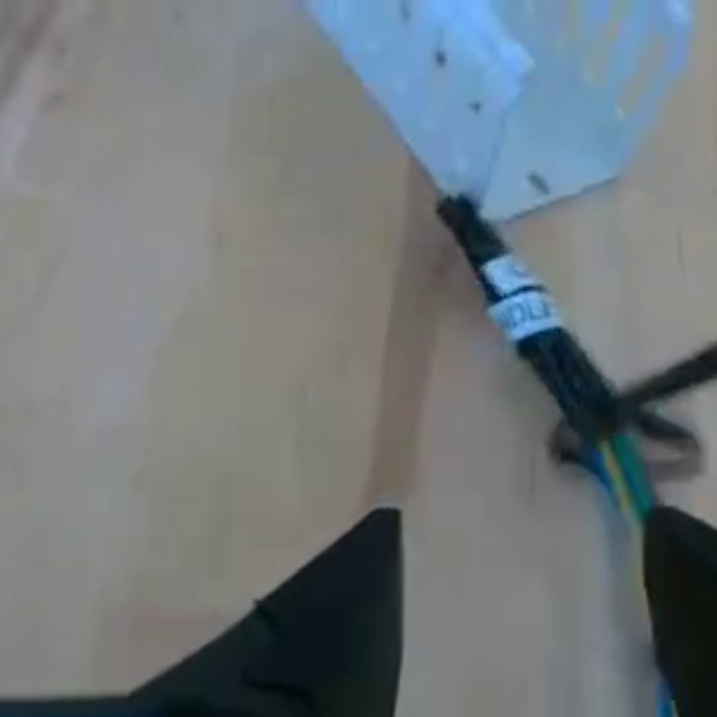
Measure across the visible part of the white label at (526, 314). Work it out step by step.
Actual span ≈ 1.3 cm
Endpoints: (497, 325), (553, 305)
Span in pixels = √((553 - 497)² + (325 - 305)²) = 59 px
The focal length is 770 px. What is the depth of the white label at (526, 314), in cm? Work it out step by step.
Depth = focal length · actual span / span in pixels = 770 · 1.3 / 59 = 17.0 cm
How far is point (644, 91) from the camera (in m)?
0.192
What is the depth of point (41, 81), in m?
0.187
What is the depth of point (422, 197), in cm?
19.3
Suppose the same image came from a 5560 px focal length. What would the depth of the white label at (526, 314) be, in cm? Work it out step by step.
Depth = focal length · actual span / span in pixels = 5560 · 1.3 / 59 = 122.5 cm
